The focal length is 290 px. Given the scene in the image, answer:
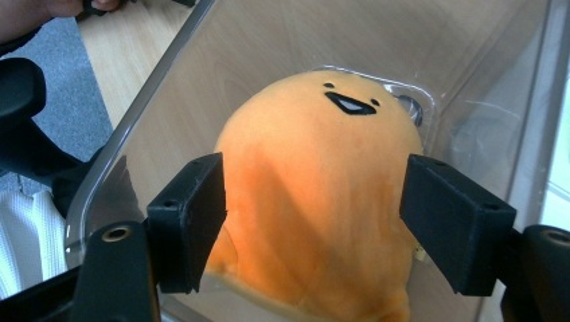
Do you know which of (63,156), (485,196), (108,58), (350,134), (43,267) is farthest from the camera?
(63,156)

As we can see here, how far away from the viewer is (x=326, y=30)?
299 mm

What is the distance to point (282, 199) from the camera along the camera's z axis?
0.11 meters

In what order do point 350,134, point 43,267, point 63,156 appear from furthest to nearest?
point 63,156, point 43,267, point 350,134

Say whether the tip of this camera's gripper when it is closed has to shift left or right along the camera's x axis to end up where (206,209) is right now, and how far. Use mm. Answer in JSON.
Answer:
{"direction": "left", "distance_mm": 31}

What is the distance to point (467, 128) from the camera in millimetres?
237

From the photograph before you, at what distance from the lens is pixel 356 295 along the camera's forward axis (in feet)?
0.43

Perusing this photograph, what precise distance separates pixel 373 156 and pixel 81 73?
147.7 centimetres

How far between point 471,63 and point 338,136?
0.21m

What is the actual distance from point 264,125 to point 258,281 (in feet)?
0.23

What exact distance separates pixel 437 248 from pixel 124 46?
38.3 centimetres

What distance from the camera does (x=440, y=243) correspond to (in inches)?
3.25

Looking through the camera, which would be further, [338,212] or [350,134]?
[350,134]

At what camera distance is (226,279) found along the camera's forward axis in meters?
0.12

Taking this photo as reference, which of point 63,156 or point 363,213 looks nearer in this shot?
point 363,213

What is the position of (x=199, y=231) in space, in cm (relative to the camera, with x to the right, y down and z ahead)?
(-2.3, 1.9, 7.8)

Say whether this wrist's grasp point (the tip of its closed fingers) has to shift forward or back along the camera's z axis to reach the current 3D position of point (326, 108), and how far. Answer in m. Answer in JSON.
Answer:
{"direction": "forward", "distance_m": 0.037}

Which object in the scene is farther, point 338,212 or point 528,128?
point 528,128

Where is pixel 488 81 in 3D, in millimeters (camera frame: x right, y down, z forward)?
(175, -68, 248)

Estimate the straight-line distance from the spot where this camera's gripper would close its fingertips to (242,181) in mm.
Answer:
30

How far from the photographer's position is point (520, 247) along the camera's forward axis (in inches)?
2.64

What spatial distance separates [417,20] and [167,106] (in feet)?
0.86

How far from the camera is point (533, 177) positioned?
214 mm

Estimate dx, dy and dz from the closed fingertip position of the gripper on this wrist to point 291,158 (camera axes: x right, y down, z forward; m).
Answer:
(-0.006, -0.007, 0.005)

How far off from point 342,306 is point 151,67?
1.015 feet

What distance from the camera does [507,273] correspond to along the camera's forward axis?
0.07 metres

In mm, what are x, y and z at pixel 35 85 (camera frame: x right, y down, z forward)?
(-291, -88, 339)
